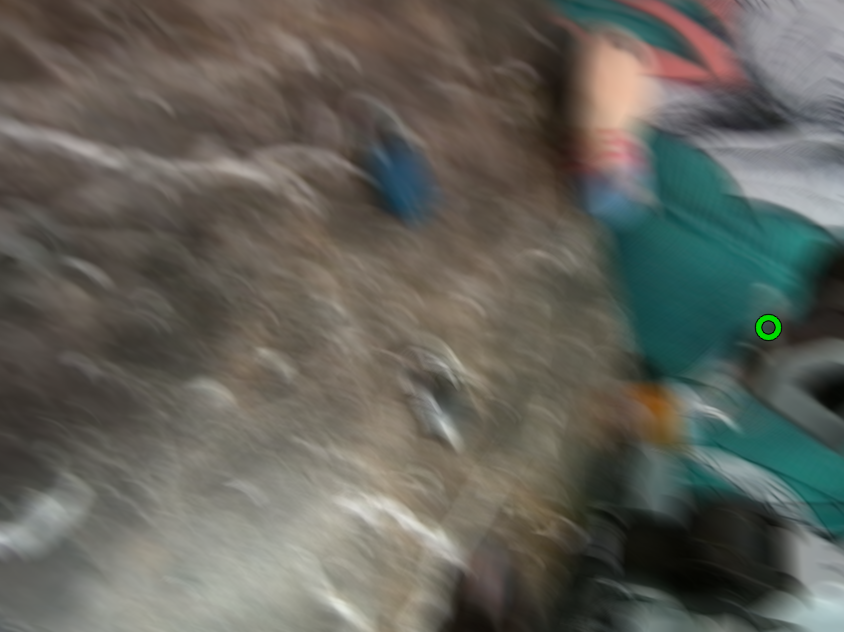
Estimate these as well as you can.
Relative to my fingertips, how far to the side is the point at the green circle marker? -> Right by 9.0 cm
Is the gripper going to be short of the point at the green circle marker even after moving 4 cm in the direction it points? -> Yep
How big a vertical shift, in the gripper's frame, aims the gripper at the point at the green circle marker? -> Up by 2.8 cm
